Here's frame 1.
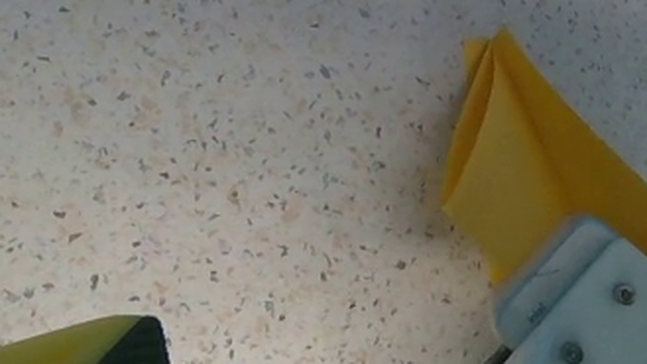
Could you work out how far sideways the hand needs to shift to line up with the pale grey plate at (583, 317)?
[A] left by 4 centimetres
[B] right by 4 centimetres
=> B
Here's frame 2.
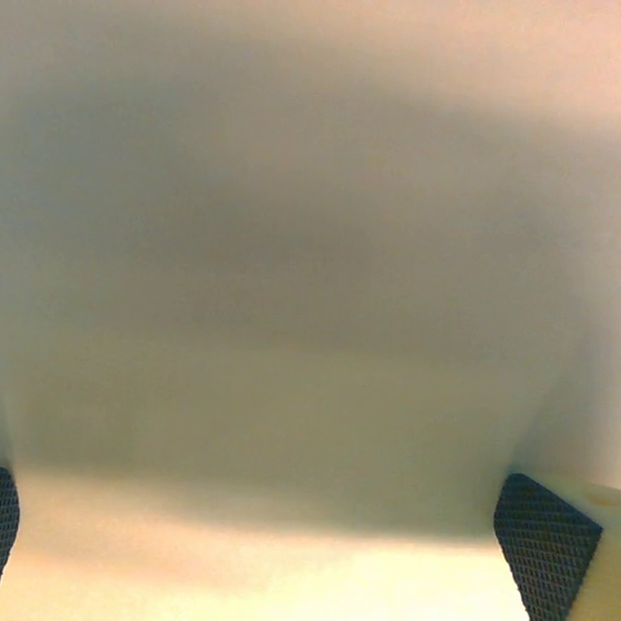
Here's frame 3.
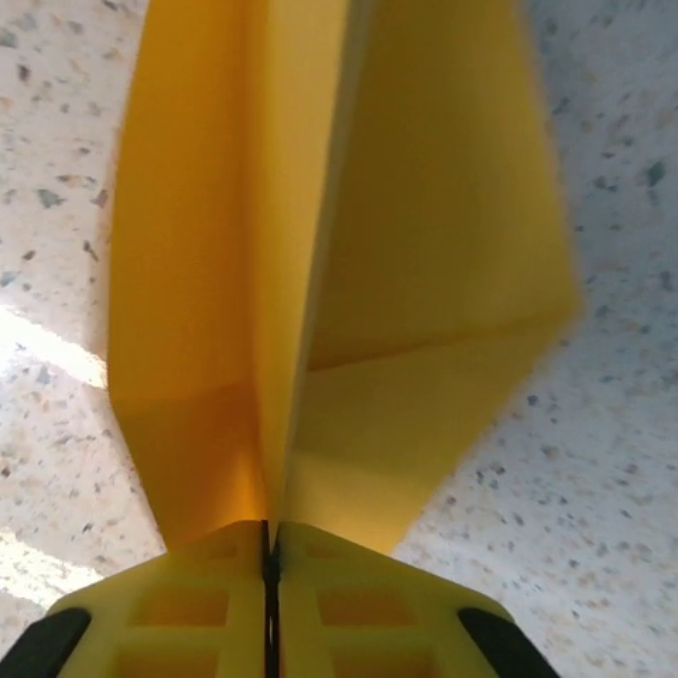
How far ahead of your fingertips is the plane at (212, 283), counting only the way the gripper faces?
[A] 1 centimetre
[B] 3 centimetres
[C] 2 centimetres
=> B
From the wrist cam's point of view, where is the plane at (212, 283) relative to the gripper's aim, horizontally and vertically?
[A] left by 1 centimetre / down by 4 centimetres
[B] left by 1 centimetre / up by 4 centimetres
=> B
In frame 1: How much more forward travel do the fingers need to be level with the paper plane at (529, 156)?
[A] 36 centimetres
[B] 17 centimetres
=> B
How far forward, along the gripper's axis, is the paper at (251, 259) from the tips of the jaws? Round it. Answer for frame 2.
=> 1 centimetre
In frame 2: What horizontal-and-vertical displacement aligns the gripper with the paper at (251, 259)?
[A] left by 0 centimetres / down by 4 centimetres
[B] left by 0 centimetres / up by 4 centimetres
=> B
